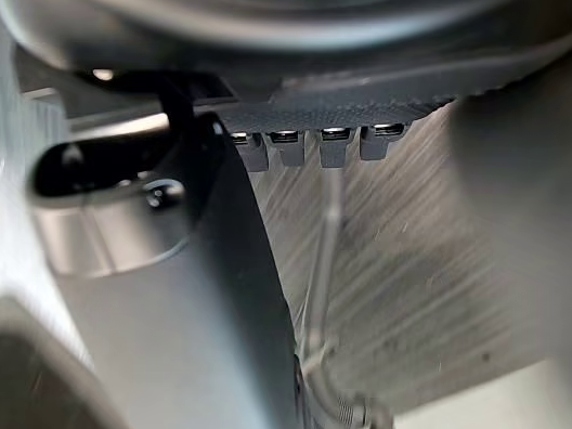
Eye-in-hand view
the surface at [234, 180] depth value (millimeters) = 65
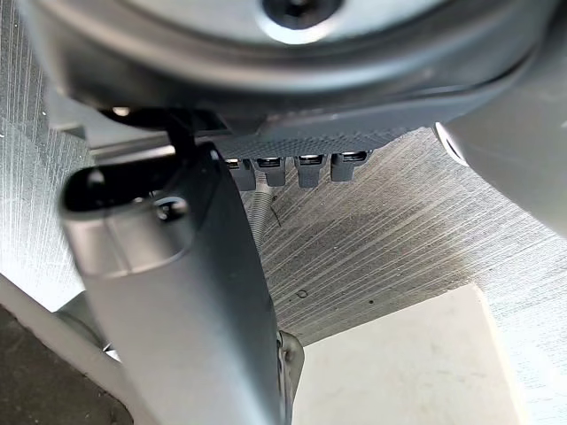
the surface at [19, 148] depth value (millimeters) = 759
